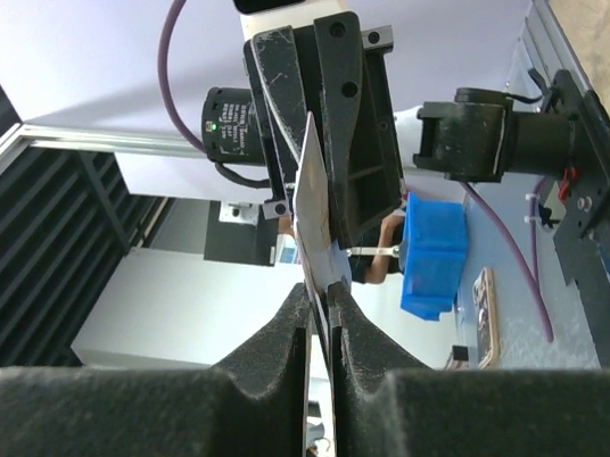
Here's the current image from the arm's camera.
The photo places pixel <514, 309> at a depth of 0.57 metres.
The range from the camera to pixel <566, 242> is 0.44 metres.
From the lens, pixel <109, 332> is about 3.09 metres away.
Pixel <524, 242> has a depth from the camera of 0.56 metres.
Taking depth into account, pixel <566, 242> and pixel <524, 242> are 0.12 metres apart.
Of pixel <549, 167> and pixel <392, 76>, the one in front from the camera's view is pixel <549, 167>.
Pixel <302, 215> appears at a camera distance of 0.13 metres.
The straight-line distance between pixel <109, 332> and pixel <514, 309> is 3.06 metres.
